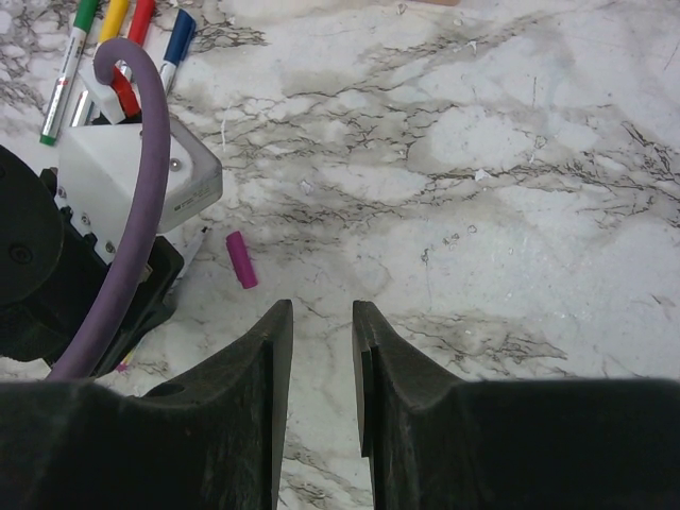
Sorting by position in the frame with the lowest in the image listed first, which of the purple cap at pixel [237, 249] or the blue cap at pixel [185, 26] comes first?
the purple cap

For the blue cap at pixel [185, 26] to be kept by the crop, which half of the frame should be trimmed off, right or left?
right

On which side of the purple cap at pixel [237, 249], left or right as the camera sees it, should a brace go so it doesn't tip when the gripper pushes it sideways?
left

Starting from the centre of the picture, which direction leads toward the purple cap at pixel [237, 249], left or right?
left

